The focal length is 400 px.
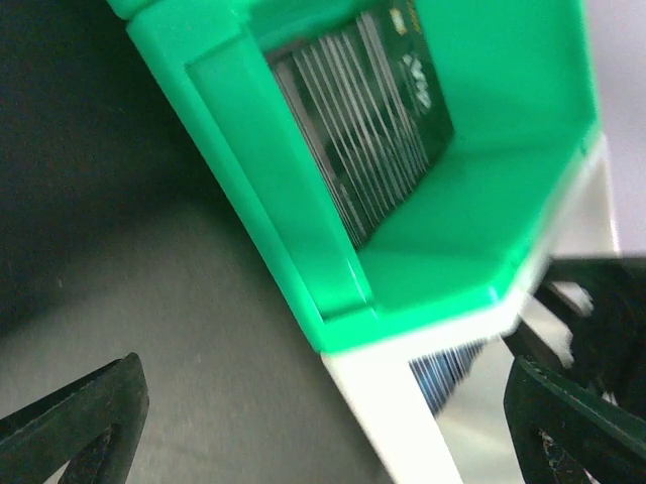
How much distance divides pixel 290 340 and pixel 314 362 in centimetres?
1.9

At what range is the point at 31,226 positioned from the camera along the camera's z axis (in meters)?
0.11

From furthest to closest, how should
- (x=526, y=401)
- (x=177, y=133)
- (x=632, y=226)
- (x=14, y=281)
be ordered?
1. (x=632, y=226)
2. (x=177, y=133)
3. (x=14, y=281)
4. (x=526, y=401)

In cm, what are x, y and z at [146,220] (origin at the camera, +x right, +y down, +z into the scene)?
(-5.8, -0.8, 13.0)

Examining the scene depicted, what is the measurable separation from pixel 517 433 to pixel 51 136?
0.14m

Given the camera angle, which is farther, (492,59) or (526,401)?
(492,59)

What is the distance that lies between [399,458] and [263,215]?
0.12 metres

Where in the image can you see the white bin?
(404, 413)

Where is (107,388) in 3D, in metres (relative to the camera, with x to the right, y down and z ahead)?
(-0.044, 0.029, 0.079)

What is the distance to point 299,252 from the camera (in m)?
0.12

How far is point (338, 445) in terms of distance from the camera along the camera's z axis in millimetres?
191

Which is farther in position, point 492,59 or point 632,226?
point 632,226

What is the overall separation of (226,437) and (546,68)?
23.3 cm

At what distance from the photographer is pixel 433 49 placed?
9.13 inches

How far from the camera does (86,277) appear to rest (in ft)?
0.39

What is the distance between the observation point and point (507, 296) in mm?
134

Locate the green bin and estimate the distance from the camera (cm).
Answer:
(303, 242), 12.2 cm

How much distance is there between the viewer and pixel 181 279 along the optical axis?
13.8 centimetres

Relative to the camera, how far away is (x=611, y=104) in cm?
44.1
